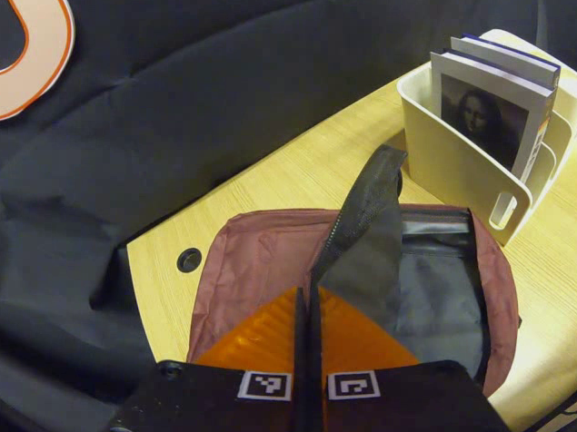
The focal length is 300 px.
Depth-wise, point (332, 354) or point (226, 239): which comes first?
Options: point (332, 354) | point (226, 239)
point (332, 354)

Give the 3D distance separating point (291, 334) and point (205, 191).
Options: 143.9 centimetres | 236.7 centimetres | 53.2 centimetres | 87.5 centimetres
53.2 centimetres

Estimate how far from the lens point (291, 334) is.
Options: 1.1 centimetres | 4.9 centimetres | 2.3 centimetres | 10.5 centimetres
10.5 centimetres

